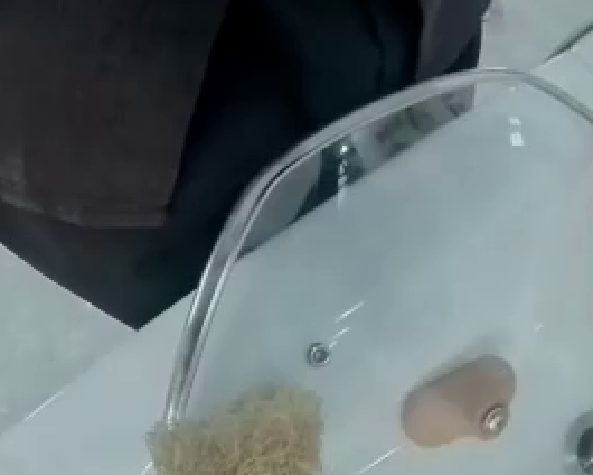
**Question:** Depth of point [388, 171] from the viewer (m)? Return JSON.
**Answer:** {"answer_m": 0.171}

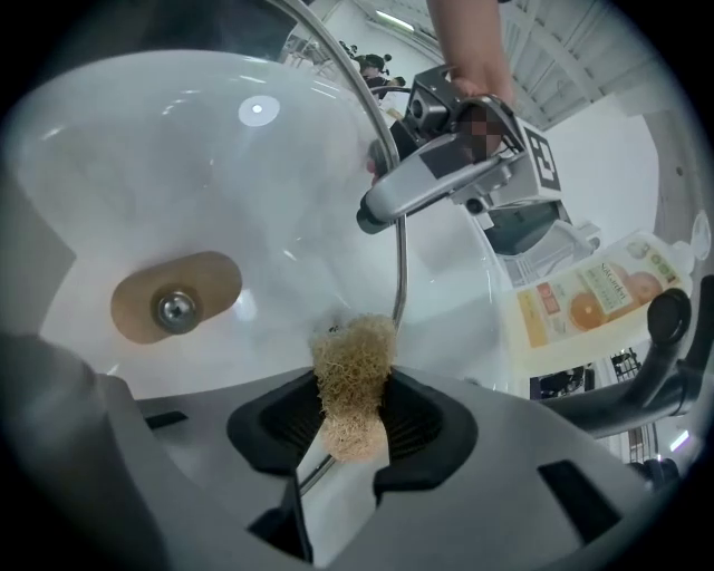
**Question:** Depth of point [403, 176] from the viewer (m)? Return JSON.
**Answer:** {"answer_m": 0.084}

